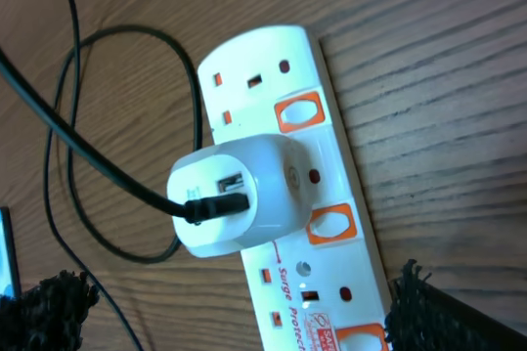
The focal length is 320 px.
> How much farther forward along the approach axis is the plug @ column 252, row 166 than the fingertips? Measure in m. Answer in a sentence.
The forward offset of the plug @ column 252, row 166 from the gripper's fingertips along the tool axis is 0.045 m.
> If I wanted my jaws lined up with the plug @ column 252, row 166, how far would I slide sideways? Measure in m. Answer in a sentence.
With respect to the gripper tips, the lateral displacement of the plug @ column 252, row 166 is 0.004 m right.
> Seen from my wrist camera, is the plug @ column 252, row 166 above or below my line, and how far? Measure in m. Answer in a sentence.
For the arm to point straight at the plug @ column 252, row 166, its up/down shift in the gripper's own frame is 0.021 m up.
